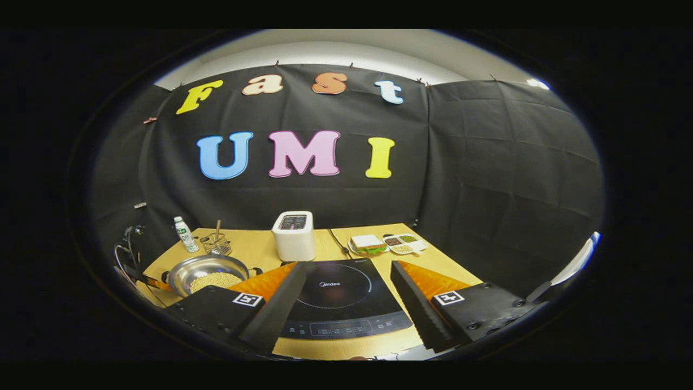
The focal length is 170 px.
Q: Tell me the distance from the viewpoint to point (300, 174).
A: Approximately 79.5 cm.
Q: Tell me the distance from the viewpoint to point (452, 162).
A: Approximately 80.6 cm.
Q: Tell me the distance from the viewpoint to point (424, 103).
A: Approximately 80.0 cm.
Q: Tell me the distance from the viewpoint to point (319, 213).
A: Approximately 87.9 cm.
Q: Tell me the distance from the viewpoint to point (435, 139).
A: Approximately 86.6 cm.
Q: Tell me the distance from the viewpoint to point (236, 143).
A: Approximately 65.9 cm.
